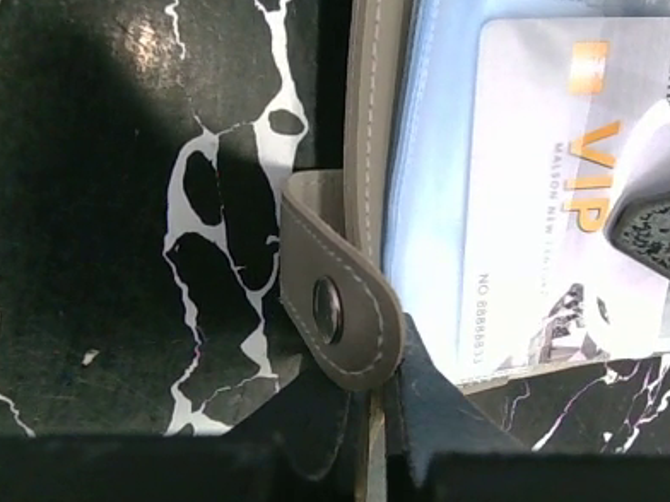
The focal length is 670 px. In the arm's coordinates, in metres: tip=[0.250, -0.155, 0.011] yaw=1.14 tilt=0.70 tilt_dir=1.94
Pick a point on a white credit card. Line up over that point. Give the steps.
White credit card: pixel (583, 99)
Where the gripper would land: (365, 319)
Offset right in the picture ≈ 0.048 m
Offset up in the picture ≈ 0.049 m
Picture right, in the arm's axes = (cos(yaw), sin(yaw)) = (cos(1.14), sin(1.14)) = (0.418, 0.909)
Picture up, in the arm's axes = (-sin(yaw), cos(yaw)) = (-0.909, 0.418)
Move = offset right × picture right + offset up × picture up = 0.048 × (0.418, 0.909) + 0.049 × (-0.909, 0.418) = (-0.024, 0.064) m
Target = tip + move = (0.250, -0.155) + (-0.024, 0.064) = (0.226, -0.091) m
Length of the move = √((-0.024)² + 0.064²) = 0.068 m
Lined up already (within 0.02 m)? 0.068 ≥ 0.02, so no
